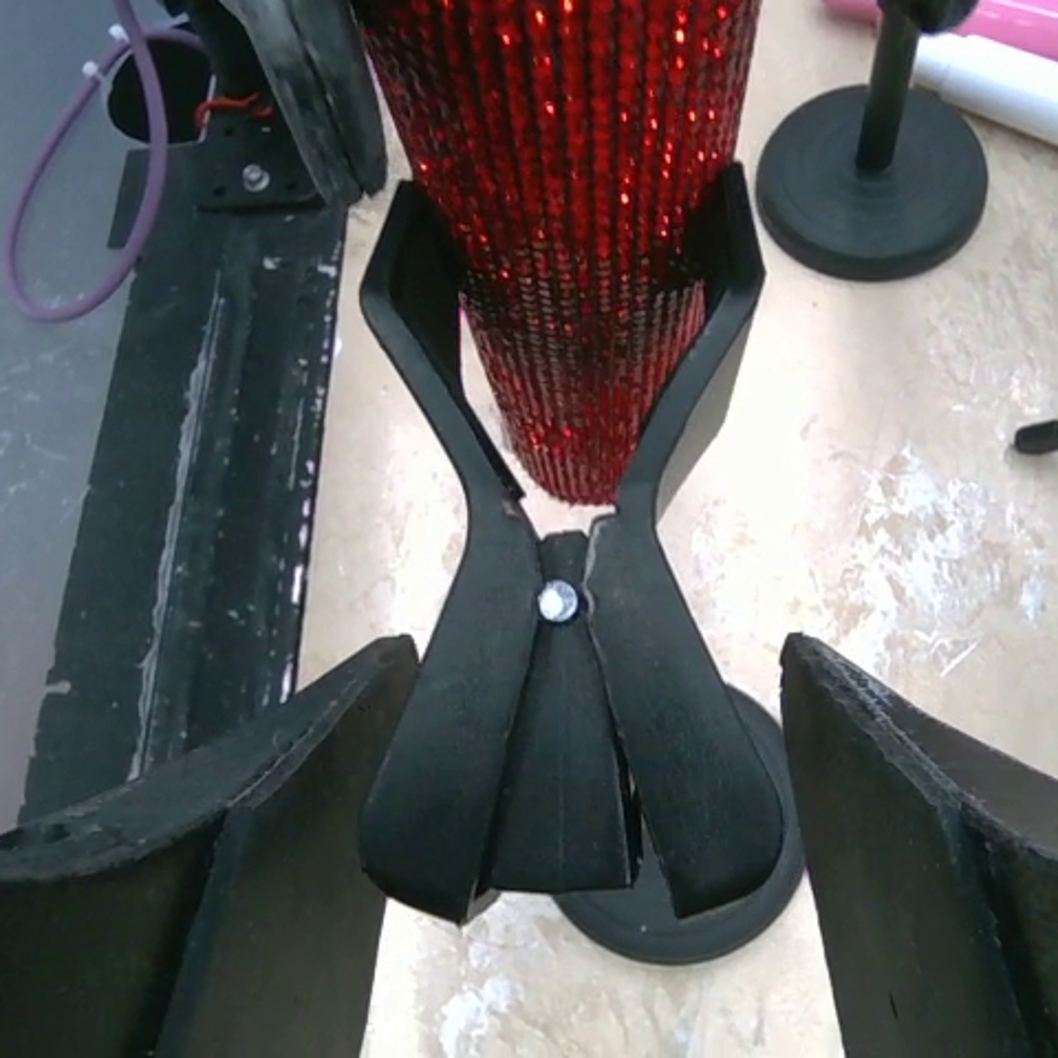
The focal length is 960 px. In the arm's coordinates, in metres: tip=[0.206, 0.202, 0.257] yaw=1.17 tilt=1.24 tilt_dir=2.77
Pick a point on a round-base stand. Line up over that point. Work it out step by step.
Round-base stand: at (629, 920)
Where the gripper would land: (591, 711)
Gap right in the picture: about -0.013 m, ignoring height (the point only appears right of the landing spot because of the viewpoint)
Gap up in the picture: about -0.018 m
Picture right, in the arm's axes = (cos(yaw), sin(yaw)) = (cos(1.17), sin(1.17)) = (0.390, 0.921)
Picture up, in the arm's axes = (-sin(yaw), cos(yaw)) = (-0.921, 0.390)
Move = gap right * picture right + gap up * picture up = -0.013 * (0.390, 0.921) + (-0.018) * (-0.921, 0.390) = (0.012, -0.019) m
Goal = tip + move = (0.206, 0.202) + (0.012, -0.019) = (0.218, 0.183) m
Distance to move = sqrt(0.012^2 + (-0.019)^2) = 0.022 m
Lined up to begin with (within 0.02 m)? 0.022 >= 0.02, so no
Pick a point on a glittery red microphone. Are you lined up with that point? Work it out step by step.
Glittery red microphone: at (536, 67)
Where the gripper would land: (591, 711)
Gap right in the picture: about 0.005 m, ignoring height (the point only appears left of the landing spot because of the viewpoint)
Gap up in the picture: about 0.034 m
Picture right, in the arm's axes = (cos(yaw), sin(yaw)) = (cos(1.17), sin(1.17)) = (0.390, 0.921)
Picture up, in the arm's axes = (-sin(yaw), cos(yaw)) = (-0.921, 0.390)
Move = gap right * picture right + gap up * picture up = 0.005 * (0.390, 0.921) + 0.034 * (-0.921, 0.390) = (-0.029, 0.018) m
Goal = tip + move = (0.206, 0.202) + (-0.029, 0.018) = (0.177, 0.220) m
Distance to move = sqrt((-0.029)^2 + 0.018^2) = 0.034 m
Lined up (within 0.02 m)? 0.034 >= 0.02, so no
